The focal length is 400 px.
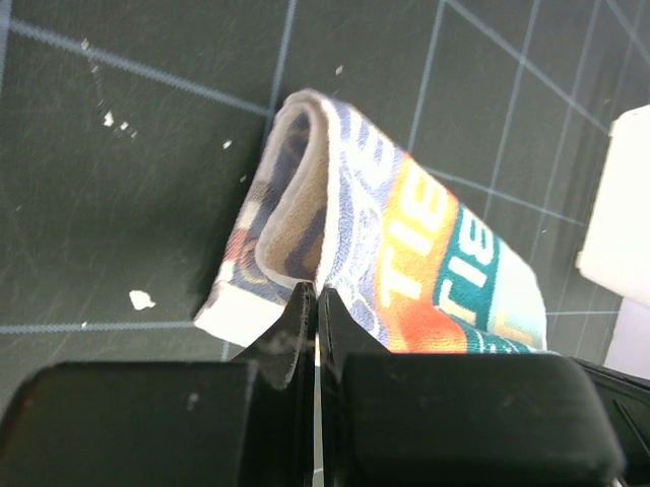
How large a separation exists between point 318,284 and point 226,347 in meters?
0.095

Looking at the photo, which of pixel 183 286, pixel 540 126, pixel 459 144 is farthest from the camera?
pixel 540 126

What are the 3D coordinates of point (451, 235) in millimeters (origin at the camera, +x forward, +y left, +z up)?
(254, -80, 6)

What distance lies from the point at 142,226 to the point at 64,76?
6.2cm

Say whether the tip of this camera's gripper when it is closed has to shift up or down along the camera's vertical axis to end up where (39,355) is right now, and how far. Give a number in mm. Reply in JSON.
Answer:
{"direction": "down", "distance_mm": 26}

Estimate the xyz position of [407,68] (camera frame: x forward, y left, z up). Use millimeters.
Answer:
(246, -51, 110)

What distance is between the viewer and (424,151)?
270 mm

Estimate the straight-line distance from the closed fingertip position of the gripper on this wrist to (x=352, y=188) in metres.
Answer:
0.049

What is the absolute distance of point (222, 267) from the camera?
18.8cm

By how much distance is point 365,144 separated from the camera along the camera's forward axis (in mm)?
193

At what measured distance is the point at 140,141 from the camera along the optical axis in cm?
16.4

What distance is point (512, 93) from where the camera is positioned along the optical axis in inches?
12.62

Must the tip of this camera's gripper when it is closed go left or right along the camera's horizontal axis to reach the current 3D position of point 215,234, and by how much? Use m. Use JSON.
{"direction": "left", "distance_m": 0.050}

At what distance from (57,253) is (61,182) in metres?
0.028

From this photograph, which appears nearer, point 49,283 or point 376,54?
point 49,283

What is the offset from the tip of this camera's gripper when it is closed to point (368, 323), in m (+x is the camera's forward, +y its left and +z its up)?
(0.030, -0.022, -0.017)

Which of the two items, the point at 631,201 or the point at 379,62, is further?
the point at 631,201

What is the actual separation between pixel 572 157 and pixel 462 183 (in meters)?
0.191

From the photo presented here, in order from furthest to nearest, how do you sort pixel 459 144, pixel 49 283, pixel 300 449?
1. pixel 459 144
2. pixel 49 283
3. pixel 300 449

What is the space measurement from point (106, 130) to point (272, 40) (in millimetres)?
88

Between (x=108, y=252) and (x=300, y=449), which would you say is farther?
(x=108, y=252)

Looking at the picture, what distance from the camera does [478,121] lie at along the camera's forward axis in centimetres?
30.1

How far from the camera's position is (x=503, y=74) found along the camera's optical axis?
1.009 ft

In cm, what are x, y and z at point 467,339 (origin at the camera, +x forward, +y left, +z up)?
(22.3, -8.0, -5.3)

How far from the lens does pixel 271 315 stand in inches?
7.80

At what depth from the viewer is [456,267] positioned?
26.0cm

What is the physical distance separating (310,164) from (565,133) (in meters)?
0.340
